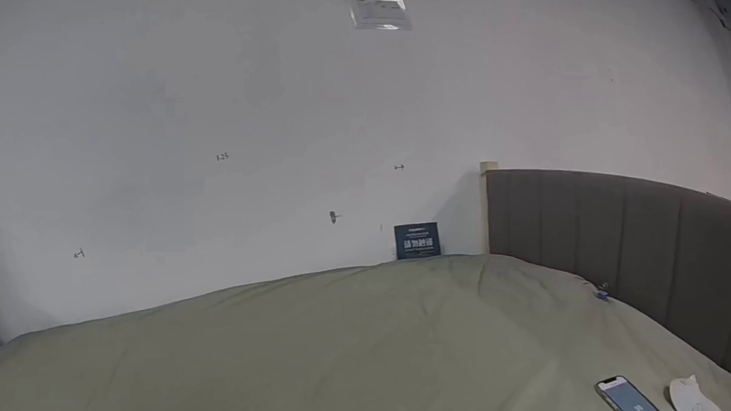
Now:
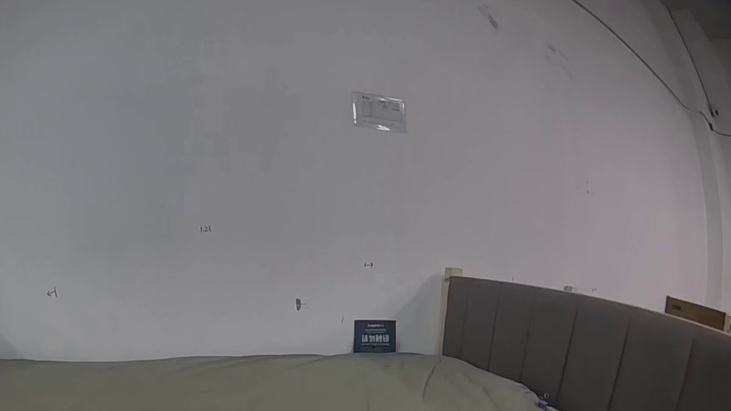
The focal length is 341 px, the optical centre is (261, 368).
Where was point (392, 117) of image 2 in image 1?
[394, 16]
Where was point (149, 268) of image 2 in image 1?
[171, 207]
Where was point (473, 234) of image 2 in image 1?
[501, 126]
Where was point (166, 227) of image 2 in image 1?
[180, 163]
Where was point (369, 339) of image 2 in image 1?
[412, 244]
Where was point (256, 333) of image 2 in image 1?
[293, 253]
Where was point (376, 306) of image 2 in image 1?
[413, 210]
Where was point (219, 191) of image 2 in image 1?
[228, 117]
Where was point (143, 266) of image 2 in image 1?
[165, 207]
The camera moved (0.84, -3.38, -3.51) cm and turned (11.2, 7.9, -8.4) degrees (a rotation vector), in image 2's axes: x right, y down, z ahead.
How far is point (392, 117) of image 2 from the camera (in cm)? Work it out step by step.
Same point in image 1: (394, 16)
Lens distortion: too large to triangulate
Estimated depth ≈ 104.8 cm
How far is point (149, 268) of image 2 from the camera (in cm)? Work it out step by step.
Same point in image 1: (171, 207)
Lens distortion: too large to triangulate
Estimated depth ≈ 118.5 cm
